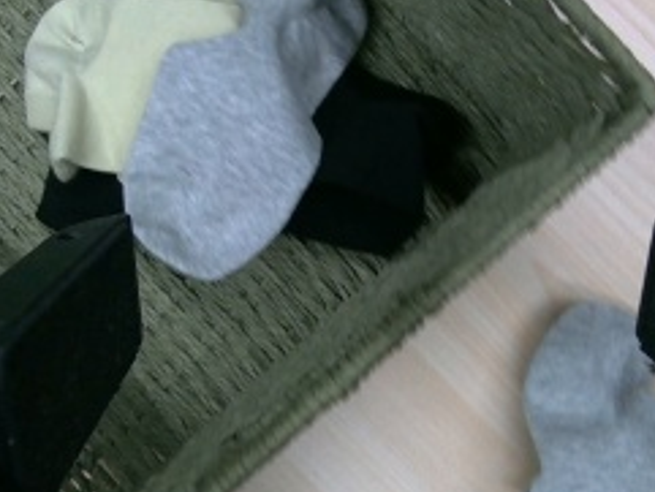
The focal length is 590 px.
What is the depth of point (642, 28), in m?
0.278
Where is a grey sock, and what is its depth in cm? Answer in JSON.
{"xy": [226, 145], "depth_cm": 22.2}
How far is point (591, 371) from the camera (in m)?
0.265
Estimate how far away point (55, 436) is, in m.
0.071
